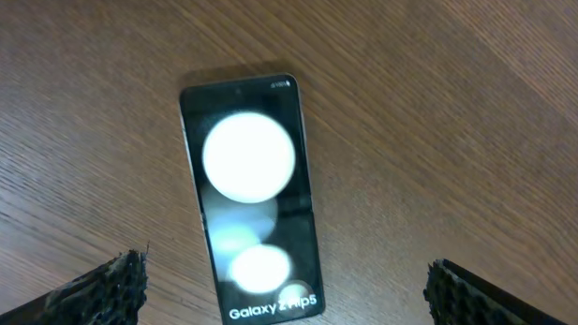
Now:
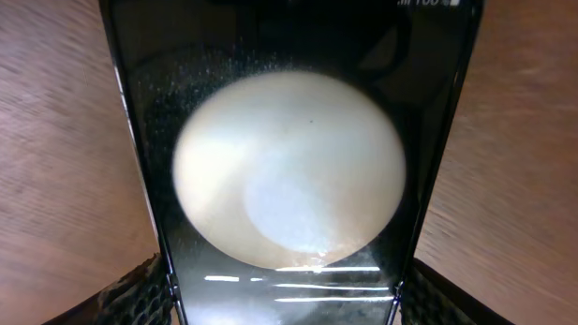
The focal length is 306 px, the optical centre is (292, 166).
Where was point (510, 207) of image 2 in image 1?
[365, 227]
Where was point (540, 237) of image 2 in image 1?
[384, 245]
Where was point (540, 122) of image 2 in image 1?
[366, 185]
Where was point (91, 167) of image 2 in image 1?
[166, 197]
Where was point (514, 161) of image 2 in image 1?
[361, 202]
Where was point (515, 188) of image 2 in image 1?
[365, 216]
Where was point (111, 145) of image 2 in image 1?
[180, 187]
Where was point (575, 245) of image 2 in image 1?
[401, 251]
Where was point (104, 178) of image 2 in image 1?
[170, 204]
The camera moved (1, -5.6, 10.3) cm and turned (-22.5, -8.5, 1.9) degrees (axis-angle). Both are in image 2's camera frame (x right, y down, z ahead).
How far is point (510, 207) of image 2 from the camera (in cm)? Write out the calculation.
Same point in image 1: (365, 227)
Lens distortion: small
Without the rotation = (365, 227) rotated by (22.5, 8.5, -1.9) degrees = (416, 102)
Disparity in y = 102 - 207 = -105 px
Pixels from centre = 102 - 166 = -64 px
Depth = (focal length * move down - pixels from centre * move ahead) / disparity = (306 * (-5.6) - (-64) * 10.3) / (-105) = (-1713.6 - (-659.2)) / (-105) = -1054.4 / (-105) = 10.0 cm
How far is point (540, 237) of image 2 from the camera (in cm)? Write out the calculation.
Same point in image 1: (384, 245)
Lens distortion: small
Without the rotation = (384, 245) rotated by (22.5, 8.5, -1.9) degrees = (435, 120)
Disparity in y = 120 - 237 = -117 px
Pixels from centre = 120 - 166 = -46 px
Depth = (focal length * move down - pixels from centre * move ahead) / disparity = (306 * (-5.6) - (-46) * 10.3) / (-117) = (-1713.6 - (-473.8)) / (-117) = -1239.8 / (-117) = 10.6 cm
